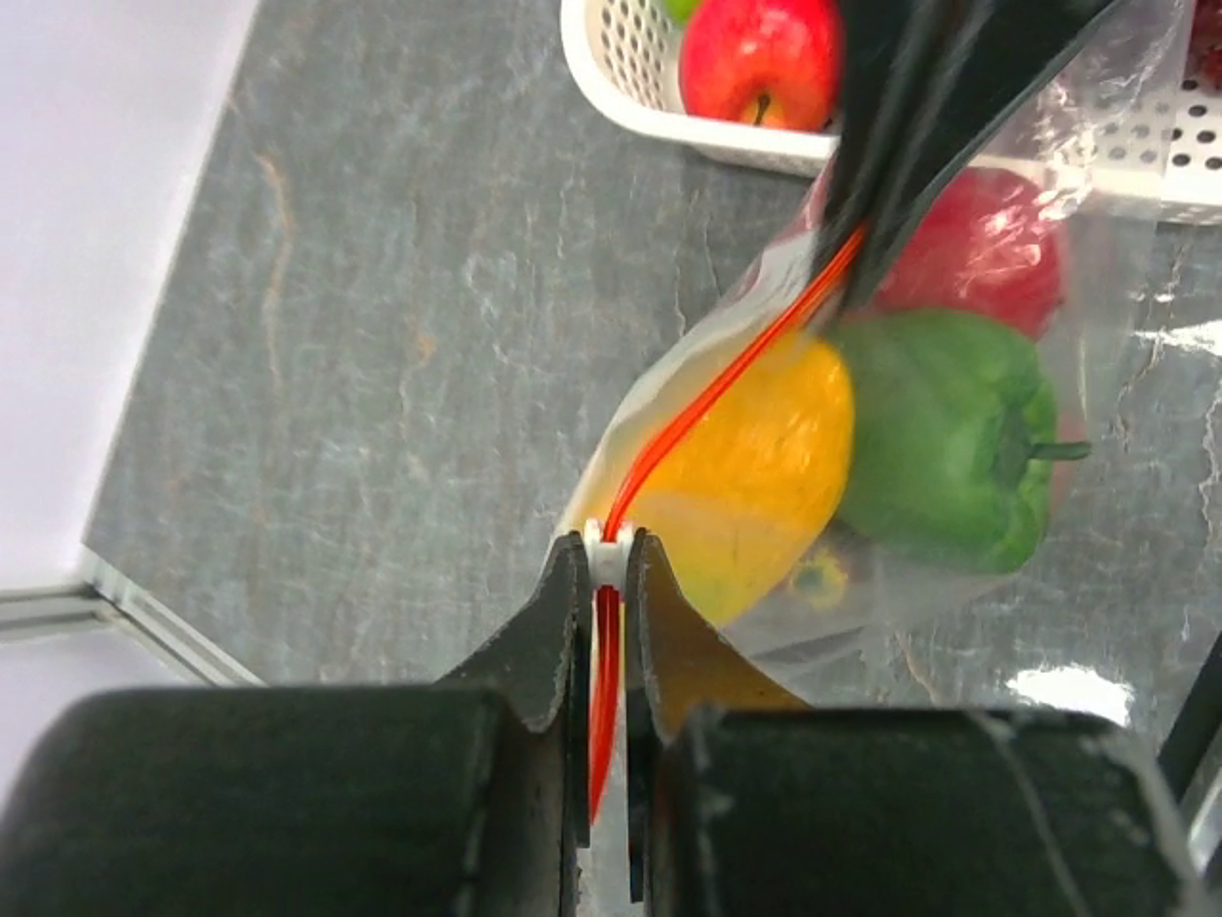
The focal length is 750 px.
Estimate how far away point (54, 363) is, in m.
0.560
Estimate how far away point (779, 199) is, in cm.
39.2
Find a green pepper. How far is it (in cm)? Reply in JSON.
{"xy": [957, 449], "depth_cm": 19.8}
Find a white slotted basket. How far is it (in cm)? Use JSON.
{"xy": [621, 42], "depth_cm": 37.1}
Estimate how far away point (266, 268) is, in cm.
54.4
